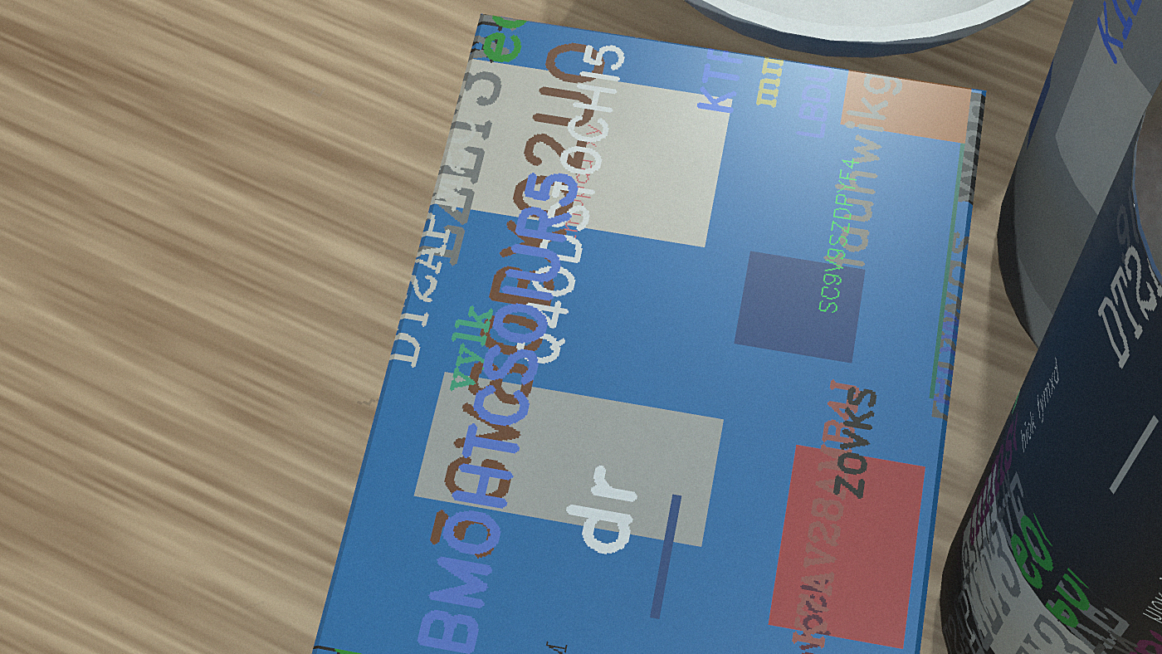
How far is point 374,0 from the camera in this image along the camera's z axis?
0.364 metres

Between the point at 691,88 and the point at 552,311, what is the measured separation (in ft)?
0.149

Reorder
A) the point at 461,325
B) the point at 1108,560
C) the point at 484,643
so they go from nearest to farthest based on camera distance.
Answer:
the point at 1108,560, the point at 484,643, the point at 461,325

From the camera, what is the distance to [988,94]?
1.160 feet

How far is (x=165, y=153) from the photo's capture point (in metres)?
0.349

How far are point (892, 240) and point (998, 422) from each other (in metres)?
0.045

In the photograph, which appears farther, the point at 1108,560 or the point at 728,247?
the point at 728,247

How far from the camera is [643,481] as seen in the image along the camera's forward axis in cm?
28.0

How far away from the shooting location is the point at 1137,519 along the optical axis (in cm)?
21.8

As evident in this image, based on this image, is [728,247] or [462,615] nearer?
[462,615]

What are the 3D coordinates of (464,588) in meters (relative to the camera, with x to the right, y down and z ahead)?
(-0.016, 0.036, 0.273)

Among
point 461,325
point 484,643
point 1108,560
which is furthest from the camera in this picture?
point 461,325

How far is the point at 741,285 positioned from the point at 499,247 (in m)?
0.037

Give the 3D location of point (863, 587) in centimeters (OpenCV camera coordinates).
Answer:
(3.9, 3.6, 27.2)

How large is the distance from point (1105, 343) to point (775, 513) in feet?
0.262

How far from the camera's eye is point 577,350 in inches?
11.39

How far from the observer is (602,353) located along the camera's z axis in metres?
0.289

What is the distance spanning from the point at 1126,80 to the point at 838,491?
69mm

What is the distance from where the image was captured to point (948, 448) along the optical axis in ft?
1.056

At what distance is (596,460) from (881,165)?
0.066 meters

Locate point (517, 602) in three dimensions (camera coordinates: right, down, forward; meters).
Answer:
(-0.009, 0.038, 0.272)

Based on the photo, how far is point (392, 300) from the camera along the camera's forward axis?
1.101 feet

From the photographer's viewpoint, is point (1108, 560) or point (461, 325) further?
point (461, 325)
